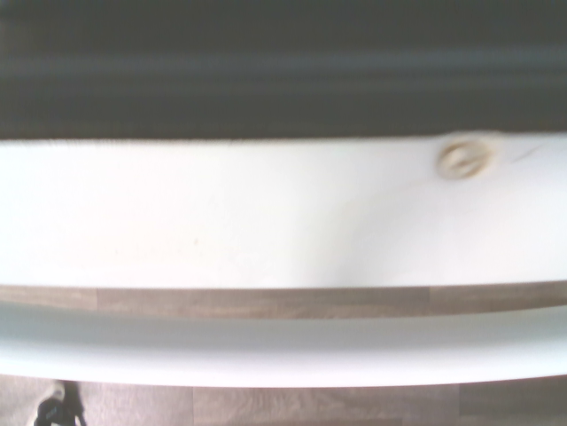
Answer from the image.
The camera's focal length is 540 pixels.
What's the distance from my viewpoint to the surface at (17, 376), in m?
Depth: 0.875 m.
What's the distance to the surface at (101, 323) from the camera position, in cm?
That's 20.0 cm.
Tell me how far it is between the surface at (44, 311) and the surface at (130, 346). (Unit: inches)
They're about 1.6 in apart.
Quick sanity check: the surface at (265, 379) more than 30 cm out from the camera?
no
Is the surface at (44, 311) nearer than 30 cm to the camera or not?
yes
